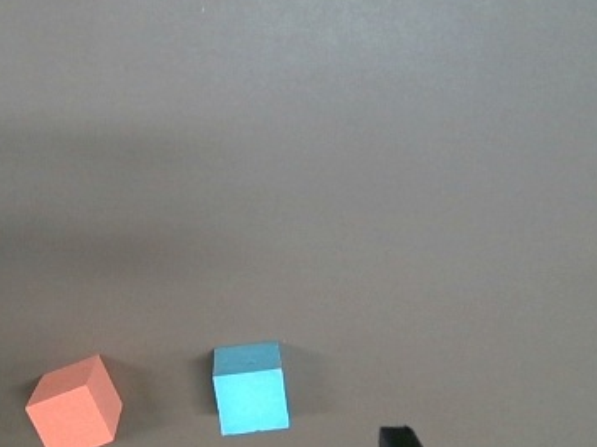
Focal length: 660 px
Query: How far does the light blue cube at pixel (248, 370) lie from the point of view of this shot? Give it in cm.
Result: ~57.8 centimetres
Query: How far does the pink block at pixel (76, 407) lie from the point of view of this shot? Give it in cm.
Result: ~56.9 centimetres
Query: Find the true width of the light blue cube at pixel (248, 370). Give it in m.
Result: ~0.059 metres
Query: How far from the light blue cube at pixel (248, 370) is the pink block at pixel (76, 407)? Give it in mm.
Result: ~154 millimetres
